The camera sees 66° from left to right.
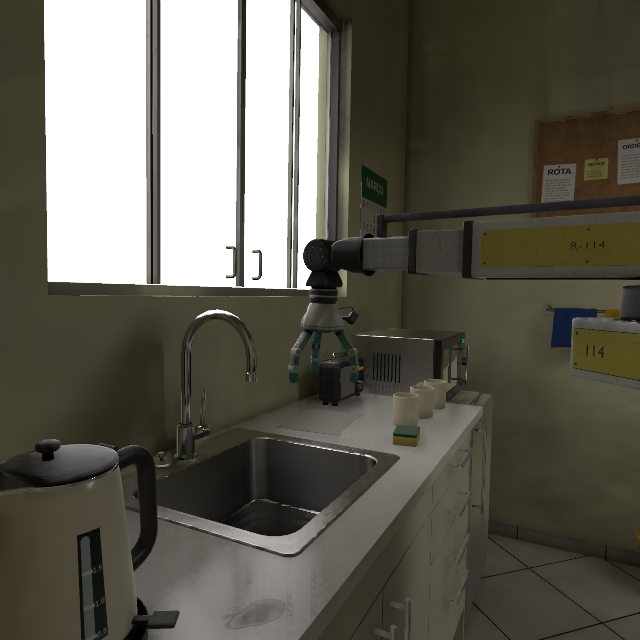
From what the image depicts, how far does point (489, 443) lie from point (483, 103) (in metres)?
1.784

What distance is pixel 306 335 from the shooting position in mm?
994

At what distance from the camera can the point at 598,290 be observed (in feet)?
7.959

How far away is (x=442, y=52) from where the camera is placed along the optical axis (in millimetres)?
2722

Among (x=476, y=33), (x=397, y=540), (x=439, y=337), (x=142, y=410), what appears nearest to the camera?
(x=397, y=540)

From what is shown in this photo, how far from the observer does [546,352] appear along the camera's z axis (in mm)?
2544

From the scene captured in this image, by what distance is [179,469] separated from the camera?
43.32 inches

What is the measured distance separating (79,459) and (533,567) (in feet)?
8.214

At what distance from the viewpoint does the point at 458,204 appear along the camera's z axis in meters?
2.716

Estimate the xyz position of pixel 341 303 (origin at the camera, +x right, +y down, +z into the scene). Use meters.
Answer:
(0.094, -0.072, 2.130)

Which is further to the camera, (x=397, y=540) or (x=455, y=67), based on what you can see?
(x=455, y=67)

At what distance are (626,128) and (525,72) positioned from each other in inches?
22.82

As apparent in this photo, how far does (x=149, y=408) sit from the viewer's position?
1.169 m

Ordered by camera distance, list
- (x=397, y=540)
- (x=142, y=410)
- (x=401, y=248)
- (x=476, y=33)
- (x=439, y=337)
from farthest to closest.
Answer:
(x=476, y=33) > (x=439, y=337) > (x=142, y=410) > (x=397, y=540) > (x=401, y=248)

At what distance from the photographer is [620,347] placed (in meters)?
0.676

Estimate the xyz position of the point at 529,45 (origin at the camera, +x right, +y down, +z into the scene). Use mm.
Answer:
(1082, -1418, 2521)

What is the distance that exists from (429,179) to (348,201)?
2.793 feet

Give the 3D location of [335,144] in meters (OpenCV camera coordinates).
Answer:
(0.068, -0.772, 2.148)

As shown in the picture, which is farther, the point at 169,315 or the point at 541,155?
the point at 541,155

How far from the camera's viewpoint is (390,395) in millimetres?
2022

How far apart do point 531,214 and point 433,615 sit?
1960 millimetres

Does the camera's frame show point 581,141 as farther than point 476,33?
No

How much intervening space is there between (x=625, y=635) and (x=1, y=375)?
2.337 metres
